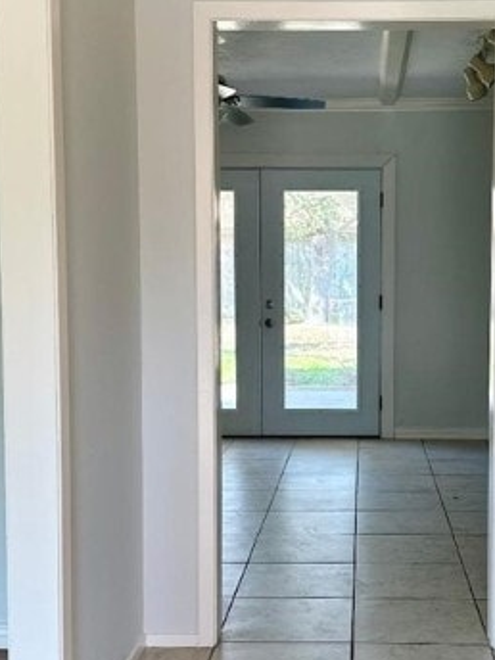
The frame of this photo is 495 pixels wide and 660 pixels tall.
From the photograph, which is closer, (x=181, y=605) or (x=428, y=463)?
(x=181, y=605)

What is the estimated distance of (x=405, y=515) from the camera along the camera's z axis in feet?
14.8

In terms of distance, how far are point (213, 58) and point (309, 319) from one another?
3.75 m

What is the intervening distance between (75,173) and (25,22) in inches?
15.4

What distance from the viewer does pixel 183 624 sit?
3011 millimetres

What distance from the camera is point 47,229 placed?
2124mm

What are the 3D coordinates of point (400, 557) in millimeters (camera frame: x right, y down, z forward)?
(686, 1019, 3870)

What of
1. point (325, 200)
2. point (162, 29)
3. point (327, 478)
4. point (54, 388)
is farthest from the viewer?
point (325, 200)

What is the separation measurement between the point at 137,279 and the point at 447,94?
385cm

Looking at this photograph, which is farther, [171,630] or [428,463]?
[428,463]

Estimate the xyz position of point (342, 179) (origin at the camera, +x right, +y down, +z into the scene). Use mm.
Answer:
(702, -1101, 6370)

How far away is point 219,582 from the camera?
306 cm

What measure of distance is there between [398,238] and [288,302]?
3.07ft

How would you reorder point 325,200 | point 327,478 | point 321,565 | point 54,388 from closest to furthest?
point 54,388, point 321,565, point 327,478, point 325,200

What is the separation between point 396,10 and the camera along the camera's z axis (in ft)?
9.11

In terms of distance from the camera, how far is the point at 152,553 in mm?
2996

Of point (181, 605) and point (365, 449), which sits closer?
point (181, 605)

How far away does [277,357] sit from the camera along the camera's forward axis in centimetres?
660

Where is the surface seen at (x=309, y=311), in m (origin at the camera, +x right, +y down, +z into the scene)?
(0.47, -0.14, 6.53)

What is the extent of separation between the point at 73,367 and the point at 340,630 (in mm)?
1485

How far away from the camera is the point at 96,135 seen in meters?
2.49

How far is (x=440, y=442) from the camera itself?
249 inches

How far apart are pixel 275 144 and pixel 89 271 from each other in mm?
4220
